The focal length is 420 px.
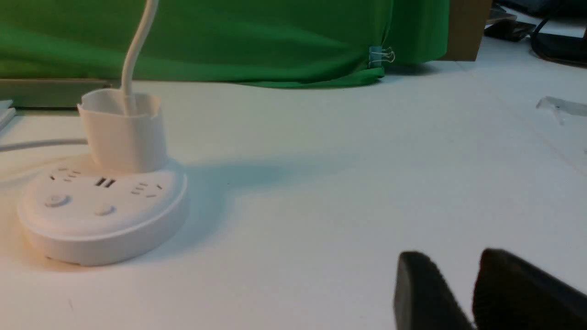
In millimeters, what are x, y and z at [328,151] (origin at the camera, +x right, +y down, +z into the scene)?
(31, -24, 475)

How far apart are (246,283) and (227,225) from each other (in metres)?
0.068

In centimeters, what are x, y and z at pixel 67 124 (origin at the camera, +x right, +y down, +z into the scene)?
(-27.6, -5.7, 49.1)

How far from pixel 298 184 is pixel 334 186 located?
0.036 metres

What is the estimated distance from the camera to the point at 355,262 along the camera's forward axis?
33.3 cm

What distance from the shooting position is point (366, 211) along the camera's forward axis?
0.387m

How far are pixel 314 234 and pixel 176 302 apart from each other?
125 mm

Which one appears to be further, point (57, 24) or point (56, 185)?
point (57, 24)

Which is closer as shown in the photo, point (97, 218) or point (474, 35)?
point (97, 218)

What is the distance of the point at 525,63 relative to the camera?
2.521 feet

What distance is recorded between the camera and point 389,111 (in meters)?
0.574

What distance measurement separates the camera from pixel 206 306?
29.0 centimetres

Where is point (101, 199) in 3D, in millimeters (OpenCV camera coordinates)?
(-159, 21, 332)

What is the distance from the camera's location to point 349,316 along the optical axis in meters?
0.290

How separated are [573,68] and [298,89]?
0.523 meters

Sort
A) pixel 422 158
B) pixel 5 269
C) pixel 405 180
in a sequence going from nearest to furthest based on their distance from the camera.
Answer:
pixel 5 269
pixel 405 180
pixel 422 158

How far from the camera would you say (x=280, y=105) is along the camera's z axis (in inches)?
22.45

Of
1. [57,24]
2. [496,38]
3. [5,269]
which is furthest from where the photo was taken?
[496,38]

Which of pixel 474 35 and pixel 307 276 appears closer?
pixel 307 276

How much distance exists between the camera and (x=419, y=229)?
0.369 m

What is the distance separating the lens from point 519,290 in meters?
0.090

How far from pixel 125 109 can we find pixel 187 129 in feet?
0.455

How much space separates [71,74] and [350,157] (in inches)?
16.26
